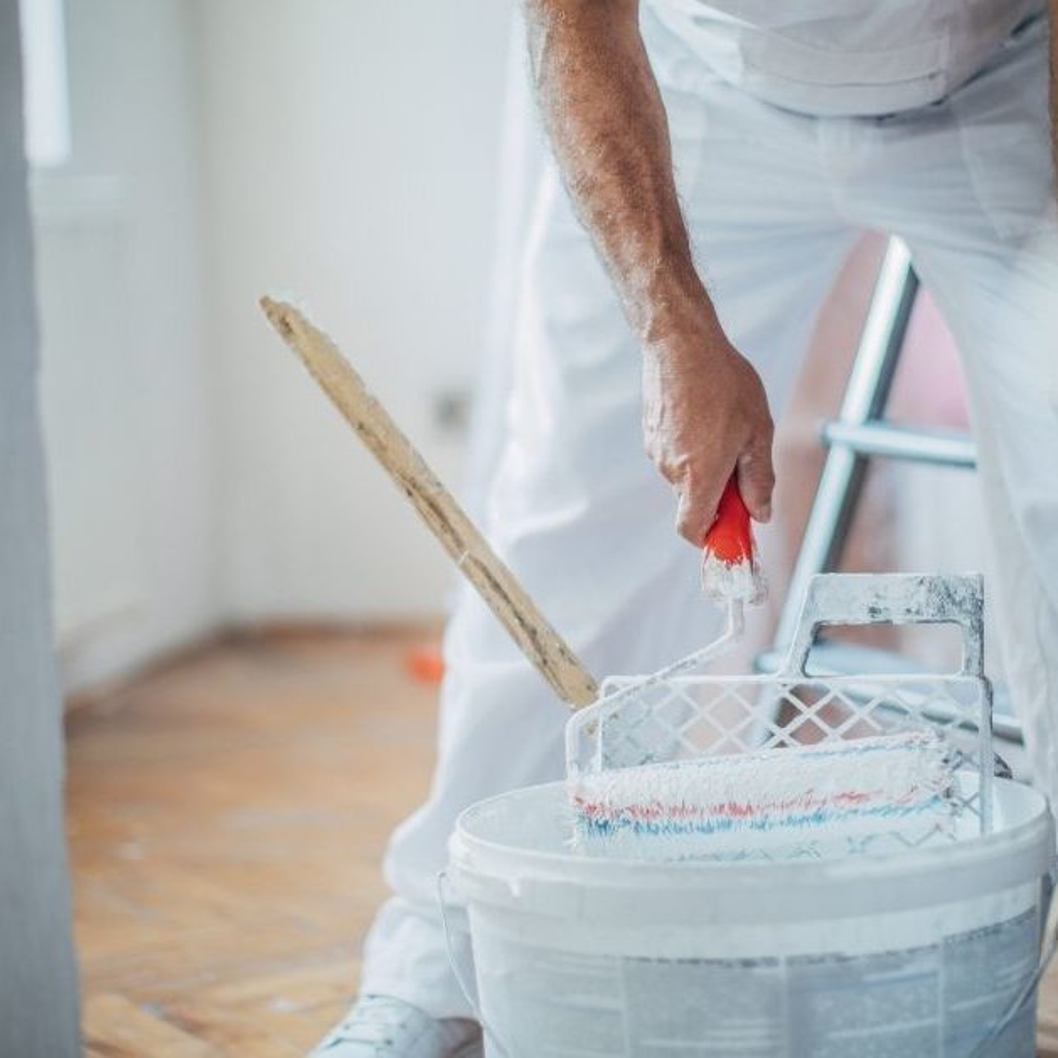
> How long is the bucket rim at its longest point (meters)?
0.35m
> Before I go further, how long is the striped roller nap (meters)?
0.24m
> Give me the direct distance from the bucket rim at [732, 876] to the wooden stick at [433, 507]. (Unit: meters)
0.35m
